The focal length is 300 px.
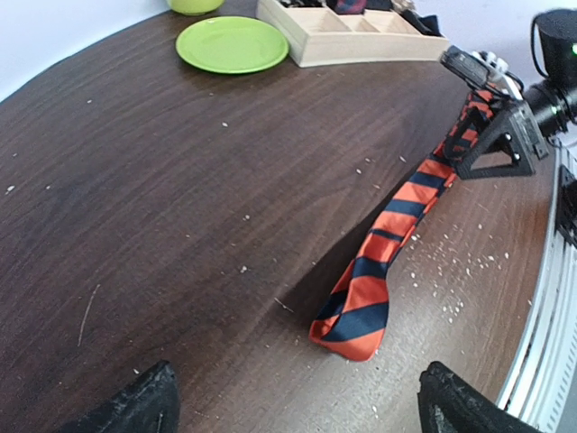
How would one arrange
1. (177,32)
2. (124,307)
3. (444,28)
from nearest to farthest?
1. (124,307)
2. (177,32)
3. (444,28)

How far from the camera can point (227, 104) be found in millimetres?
322

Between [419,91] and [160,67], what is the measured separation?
0.379 m

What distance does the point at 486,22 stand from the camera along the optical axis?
46.6cm

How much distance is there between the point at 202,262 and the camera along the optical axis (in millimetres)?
241

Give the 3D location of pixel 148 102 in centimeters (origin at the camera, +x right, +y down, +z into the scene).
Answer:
(-17.1, -14.2, 30.2)

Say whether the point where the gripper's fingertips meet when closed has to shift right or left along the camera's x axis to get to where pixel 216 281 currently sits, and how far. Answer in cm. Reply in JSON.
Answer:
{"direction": "left", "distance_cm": 6.5}

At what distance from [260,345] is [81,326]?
5.86 inches

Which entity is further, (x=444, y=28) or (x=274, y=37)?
(x=444, y=28)

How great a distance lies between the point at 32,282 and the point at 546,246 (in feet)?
2.033

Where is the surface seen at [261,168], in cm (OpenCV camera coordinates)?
(-3.4, -5.6, 29.3)

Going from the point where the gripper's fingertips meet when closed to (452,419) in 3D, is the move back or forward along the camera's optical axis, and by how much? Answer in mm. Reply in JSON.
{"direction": "back", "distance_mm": 25}

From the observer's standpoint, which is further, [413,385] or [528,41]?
[528,41]

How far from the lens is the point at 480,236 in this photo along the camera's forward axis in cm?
31.7

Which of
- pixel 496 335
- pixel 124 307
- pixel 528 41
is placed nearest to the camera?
pixel 124 307

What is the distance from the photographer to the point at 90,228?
0.230 metres

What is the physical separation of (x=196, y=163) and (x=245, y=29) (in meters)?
0.249

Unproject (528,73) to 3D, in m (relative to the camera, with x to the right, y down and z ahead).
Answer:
(0.509, -0.333, 0.474)

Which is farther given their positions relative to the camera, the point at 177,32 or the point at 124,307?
the point at 177,32

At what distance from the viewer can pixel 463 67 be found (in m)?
0.251

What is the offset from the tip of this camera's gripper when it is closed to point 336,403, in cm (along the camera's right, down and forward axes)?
(3.1, 8.9, 12.0)

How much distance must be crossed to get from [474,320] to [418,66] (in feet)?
1.394

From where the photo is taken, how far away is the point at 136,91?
30.6 centimetres

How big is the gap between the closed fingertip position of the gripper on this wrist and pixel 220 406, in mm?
144

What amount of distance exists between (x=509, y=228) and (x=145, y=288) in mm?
424

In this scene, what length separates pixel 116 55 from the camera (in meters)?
0.330

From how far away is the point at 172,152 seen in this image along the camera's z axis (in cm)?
28.0
